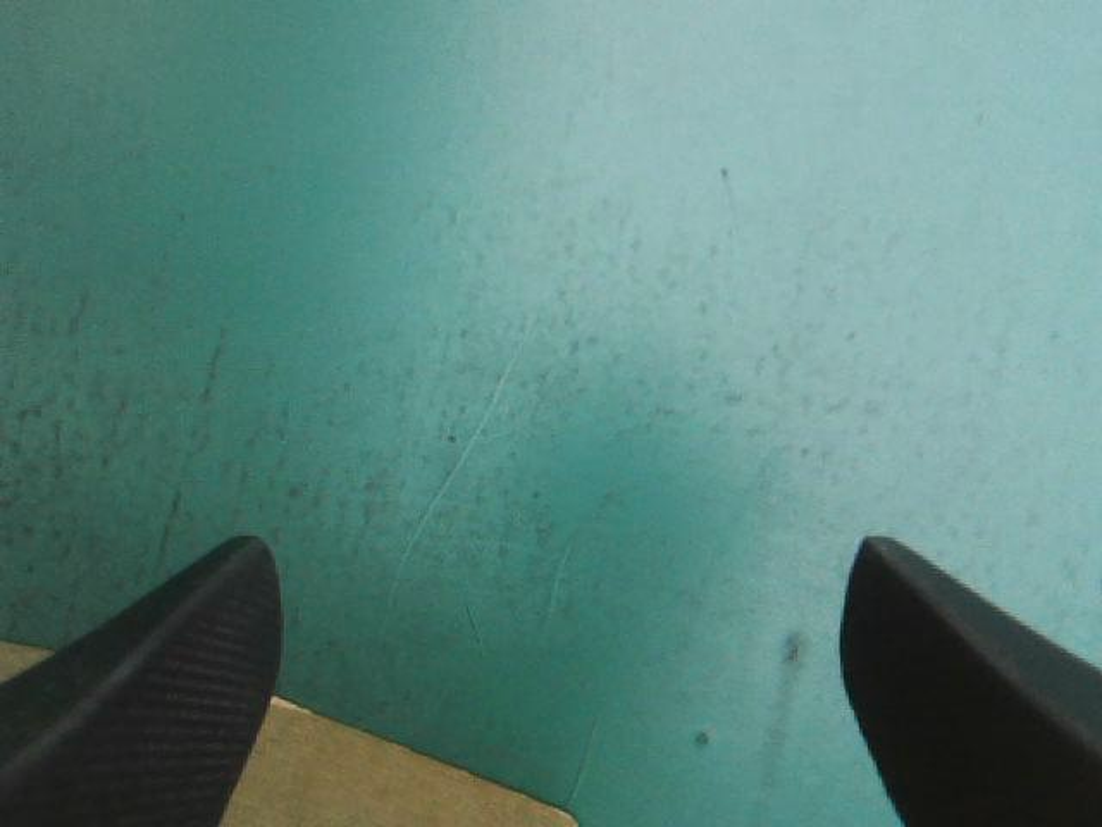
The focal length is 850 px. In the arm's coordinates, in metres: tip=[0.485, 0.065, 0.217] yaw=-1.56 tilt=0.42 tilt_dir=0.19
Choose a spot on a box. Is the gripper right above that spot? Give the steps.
Box: pixel (259, 774)
Spot straight below the gripper: (587, 503)
Gap right in the picture ≈ -0.098 m
Gap up in the picture ≈ -0.084 m
Picture right, in the arm's axes = (cos(yaw), sin(yaw)) = (cos(-1.56), sin(-1.56)) = (0.011, -1.000)
Picture up, in the arm's axes = (-sin(yaw), cos(yaw)) = (1.000, 0.011)
Move = gap right × picture right + gap up × picture up = -0.098 × (0.011, -1.000) + (-0.084) × (1.000, 0.011) = (-0.085, 0.097) m
Goal = tip + move = (0.485, 0.065) + (-0.085, 0.097) = (0.400, 0.162) m
Length of the move = √((-0.085)² + 0.097²) = 0.129 m
Lined up (within 0.02 m)? 0.129 ≥ 0.02, so no
